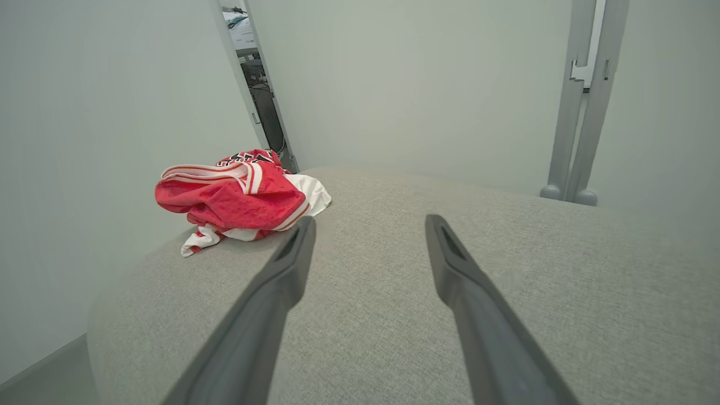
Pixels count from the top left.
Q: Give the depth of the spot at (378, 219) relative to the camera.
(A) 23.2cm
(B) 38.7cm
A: B
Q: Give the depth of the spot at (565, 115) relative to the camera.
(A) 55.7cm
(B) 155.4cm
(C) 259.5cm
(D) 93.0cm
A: A
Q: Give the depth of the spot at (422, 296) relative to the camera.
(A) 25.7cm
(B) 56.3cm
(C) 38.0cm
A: A
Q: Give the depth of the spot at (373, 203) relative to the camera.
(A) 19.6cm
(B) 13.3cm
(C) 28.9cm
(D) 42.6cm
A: D
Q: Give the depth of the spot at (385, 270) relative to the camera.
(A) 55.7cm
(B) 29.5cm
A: B
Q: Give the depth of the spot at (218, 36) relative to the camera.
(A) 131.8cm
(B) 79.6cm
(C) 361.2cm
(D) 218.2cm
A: B
